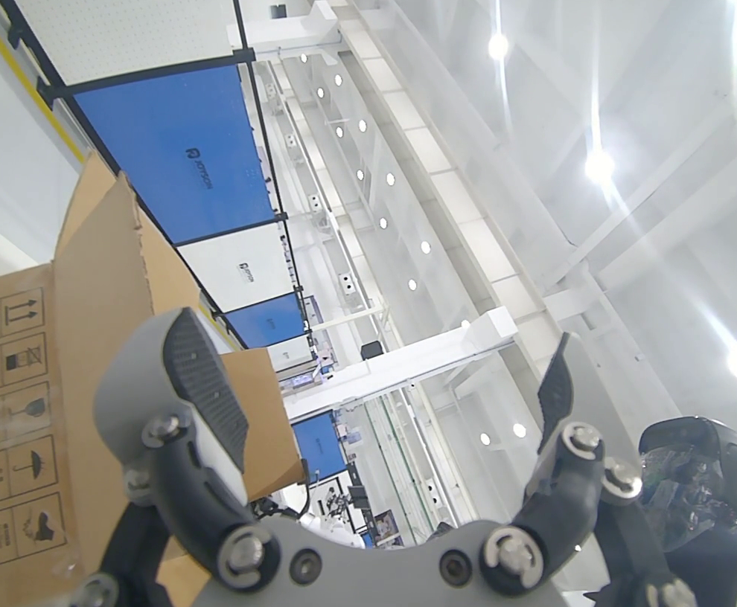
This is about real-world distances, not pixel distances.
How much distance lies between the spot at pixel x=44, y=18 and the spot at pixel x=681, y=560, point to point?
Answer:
Approx. 292.5 cm.
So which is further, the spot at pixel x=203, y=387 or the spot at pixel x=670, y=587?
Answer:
The spot at pixel x=203, y=387.
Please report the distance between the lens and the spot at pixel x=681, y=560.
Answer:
Approx. 38.1 cm.
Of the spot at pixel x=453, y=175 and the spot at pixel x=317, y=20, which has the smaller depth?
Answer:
The spot at pixel x=453, y=175.
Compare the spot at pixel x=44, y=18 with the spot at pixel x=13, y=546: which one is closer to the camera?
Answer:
The spot at pixel x=13, y=546.
